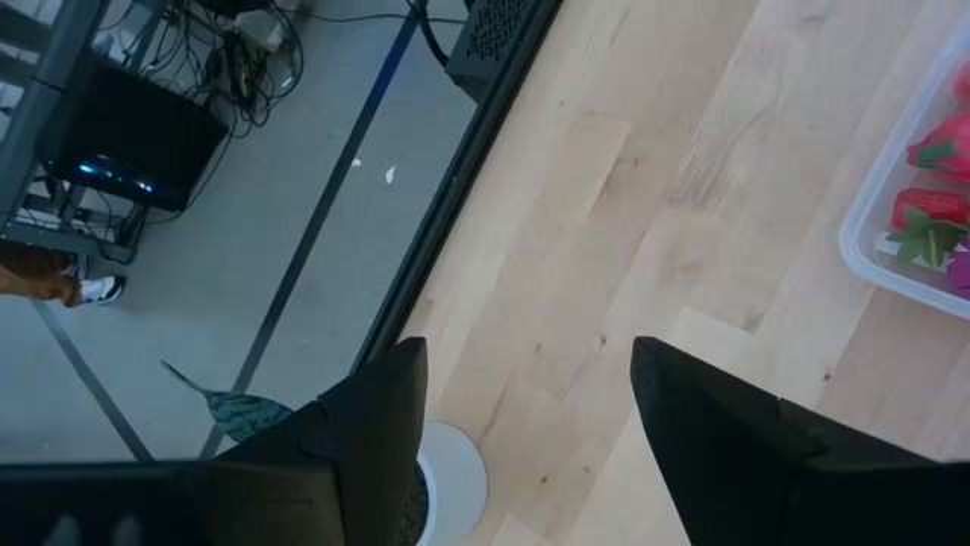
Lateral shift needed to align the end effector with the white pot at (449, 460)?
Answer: 40 mm left
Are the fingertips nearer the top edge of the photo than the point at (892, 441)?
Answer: yes
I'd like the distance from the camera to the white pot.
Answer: 354 mm
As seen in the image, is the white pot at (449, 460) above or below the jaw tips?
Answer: below
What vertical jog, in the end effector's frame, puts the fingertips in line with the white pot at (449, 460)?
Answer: 190 mm down
